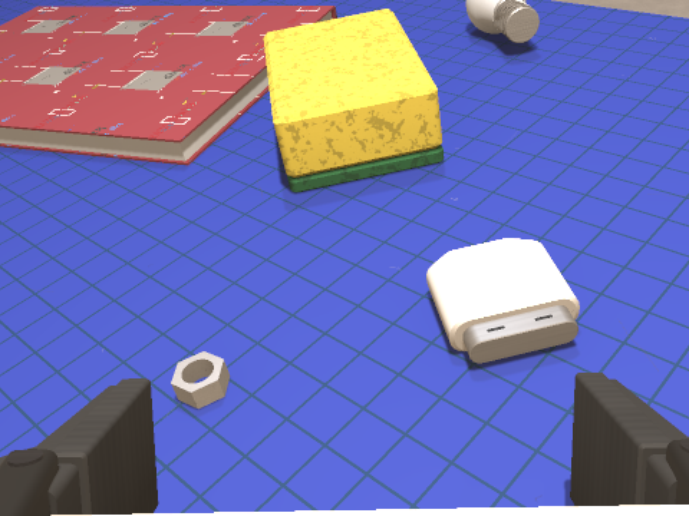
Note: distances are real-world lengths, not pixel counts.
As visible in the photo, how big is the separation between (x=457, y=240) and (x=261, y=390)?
0.080m

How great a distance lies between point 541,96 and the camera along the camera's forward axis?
29.7 centimetres

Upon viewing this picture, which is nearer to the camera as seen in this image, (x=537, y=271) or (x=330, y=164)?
(x=537, y=271)

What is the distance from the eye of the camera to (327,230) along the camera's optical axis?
24.6cm

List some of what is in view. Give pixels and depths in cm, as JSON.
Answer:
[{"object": "plug", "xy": [503, 300], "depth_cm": 18.6}, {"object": "book", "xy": [106, 79], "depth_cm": 36.0}, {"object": "bulb", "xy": [504, 17], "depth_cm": 32.4}, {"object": "sponge", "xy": [350, 101], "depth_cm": 25.1}, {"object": "nut", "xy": [195, 373], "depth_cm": 19.8}]

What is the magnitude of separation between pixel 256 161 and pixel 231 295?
0.275 feet

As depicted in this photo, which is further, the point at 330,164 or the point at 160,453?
the point at 330,164

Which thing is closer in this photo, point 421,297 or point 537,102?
point 421,297

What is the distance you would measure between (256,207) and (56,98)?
14.7 cm

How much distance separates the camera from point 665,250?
209 mm

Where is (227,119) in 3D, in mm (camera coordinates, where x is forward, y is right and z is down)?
(323, -52, -62)

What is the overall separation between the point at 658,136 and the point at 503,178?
6.1cm

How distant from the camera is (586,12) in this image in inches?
14.21

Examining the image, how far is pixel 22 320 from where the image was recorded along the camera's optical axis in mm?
235

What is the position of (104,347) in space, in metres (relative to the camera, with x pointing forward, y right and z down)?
(0.217, -0.071, 0.027)

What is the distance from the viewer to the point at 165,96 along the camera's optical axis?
1.085ft

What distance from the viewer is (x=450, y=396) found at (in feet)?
0.589

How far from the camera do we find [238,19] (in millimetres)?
401
